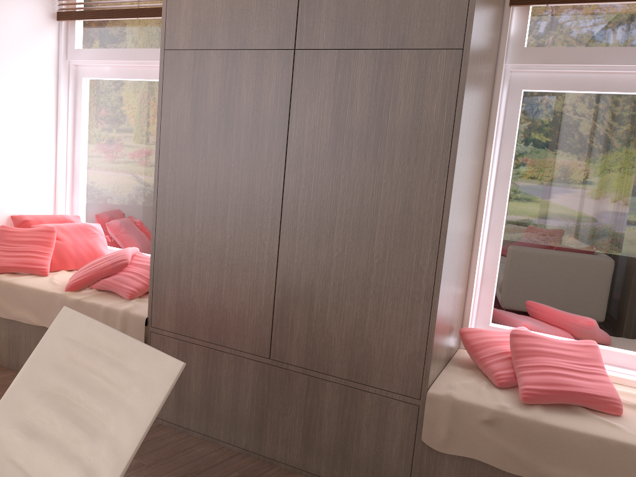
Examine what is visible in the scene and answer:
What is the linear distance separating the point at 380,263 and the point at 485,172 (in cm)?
76

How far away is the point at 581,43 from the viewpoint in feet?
7.78

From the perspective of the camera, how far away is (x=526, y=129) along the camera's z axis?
255cm

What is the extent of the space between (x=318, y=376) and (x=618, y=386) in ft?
4.16

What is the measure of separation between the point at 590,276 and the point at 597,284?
0.04m

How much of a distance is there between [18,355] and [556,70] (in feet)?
10.5

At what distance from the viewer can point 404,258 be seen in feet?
6.94

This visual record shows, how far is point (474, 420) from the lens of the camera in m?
2.04

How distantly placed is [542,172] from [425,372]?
1.11 meters

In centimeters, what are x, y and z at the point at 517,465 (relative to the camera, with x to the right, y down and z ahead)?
(72, 82, 198)

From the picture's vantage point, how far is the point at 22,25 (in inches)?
134

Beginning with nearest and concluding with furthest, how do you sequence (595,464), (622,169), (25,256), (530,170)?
(595,464)
(622,169)
(530,170)
(25,256)

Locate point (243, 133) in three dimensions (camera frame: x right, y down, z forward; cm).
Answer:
(-32, -45, 238)

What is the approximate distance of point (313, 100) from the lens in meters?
2.22

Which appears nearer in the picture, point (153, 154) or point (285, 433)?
point (285, 433)

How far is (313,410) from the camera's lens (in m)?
2.35

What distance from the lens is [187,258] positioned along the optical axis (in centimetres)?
257

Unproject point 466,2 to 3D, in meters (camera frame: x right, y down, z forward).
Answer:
(0.52, -0.83, 1.93)

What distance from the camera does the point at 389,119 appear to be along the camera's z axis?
209 cm

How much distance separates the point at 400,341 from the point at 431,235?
439 mm

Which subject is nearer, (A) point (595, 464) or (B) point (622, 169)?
(A) point (595, 464)

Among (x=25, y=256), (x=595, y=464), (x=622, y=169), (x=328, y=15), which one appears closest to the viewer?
(x=595, y=464)

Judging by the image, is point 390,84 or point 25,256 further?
point 25,256
